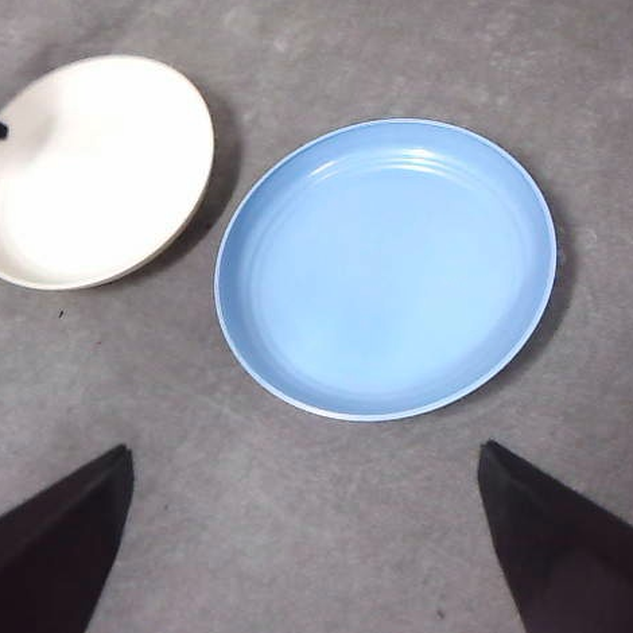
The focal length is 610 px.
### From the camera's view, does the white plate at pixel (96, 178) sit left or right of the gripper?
Left.

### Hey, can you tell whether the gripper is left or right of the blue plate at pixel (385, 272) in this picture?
Left.

